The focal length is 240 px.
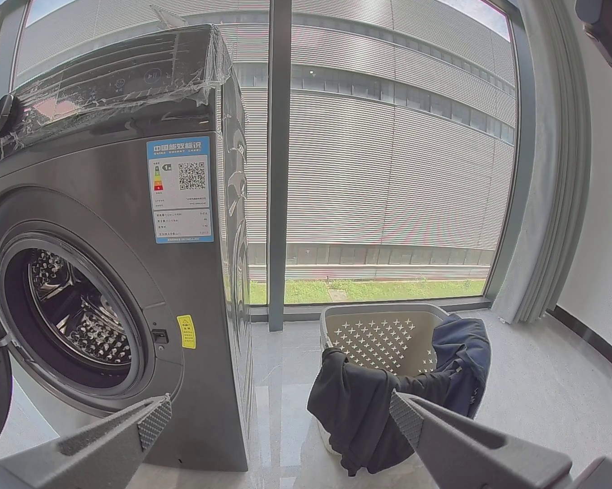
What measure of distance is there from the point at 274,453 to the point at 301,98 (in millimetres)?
1265

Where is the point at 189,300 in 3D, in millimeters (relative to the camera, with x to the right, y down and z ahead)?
(-141, 66, 255)

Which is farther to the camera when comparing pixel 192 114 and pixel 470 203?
pixel 470 203

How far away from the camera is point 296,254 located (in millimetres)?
1126

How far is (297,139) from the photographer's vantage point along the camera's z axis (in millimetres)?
976

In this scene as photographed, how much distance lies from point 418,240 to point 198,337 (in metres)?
1.24

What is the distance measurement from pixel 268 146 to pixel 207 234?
69.0cm

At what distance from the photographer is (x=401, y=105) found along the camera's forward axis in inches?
39.70

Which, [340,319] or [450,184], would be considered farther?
[450,184]

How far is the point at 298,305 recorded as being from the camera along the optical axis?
119.3 centimetres

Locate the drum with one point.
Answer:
(72, 316)

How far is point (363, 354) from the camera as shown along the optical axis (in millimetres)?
672

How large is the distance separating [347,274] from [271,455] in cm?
89.8

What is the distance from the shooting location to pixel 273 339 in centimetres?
97.7

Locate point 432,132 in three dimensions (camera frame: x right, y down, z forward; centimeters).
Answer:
(63.0, -56.8, 107.3)

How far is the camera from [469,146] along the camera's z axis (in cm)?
113.3

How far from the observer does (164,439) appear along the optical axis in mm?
328

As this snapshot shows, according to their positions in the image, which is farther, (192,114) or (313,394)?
(313,394)
